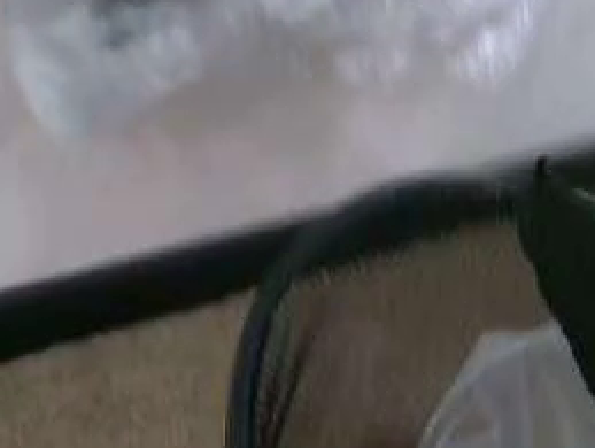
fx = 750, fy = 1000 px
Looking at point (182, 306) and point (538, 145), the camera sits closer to point (182, 306).
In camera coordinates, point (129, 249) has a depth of 516 millimetres.
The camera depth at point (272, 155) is 540 millimetres.
